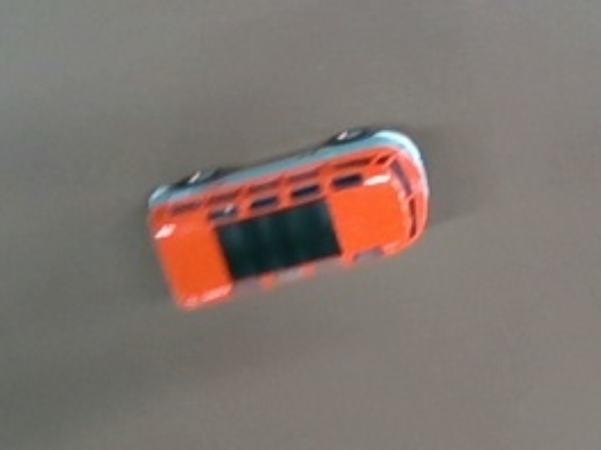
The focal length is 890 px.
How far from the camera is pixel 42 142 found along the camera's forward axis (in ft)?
1.383

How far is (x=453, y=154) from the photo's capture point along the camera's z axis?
0.420 metres

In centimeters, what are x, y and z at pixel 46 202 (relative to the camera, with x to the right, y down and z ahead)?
(-11.8, -1.1, 43.1)

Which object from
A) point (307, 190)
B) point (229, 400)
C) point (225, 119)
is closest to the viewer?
point (307, 190)

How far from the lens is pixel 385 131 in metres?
0.416

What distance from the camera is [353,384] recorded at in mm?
460

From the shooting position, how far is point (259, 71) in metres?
0.410

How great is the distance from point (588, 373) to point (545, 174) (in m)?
0.113

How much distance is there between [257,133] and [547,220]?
0.485ft

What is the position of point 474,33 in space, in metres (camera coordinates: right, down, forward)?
(0.080, -0.089, 0.401)

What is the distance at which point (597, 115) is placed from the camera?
411mm

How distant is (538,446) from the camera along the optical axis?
18.47 inches

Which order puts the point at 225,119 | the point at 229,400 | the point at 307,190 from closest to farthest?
the point at 307,190
the point at 225,119
the point at 229,400

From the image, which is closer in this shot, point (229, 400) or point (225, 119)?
point (225, 119)

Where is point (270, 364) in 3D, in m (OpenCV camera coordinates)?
(-0.014, 0.071, 0.457)

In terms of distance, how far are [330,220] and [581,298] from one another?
0.150 m

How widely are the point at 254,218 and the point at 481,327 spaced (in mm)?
142

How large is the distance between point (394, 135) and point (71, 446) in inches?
9.14

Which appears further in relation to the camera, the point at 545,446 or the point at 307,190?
the point at 545,446

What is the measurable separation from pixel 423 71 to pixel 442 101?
0.017m

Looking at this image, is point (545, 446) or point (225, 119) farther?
point (545, 446)

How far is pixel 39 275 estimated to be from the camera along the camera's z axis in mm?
443

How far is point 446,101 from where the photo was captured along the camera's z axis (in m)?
0.411
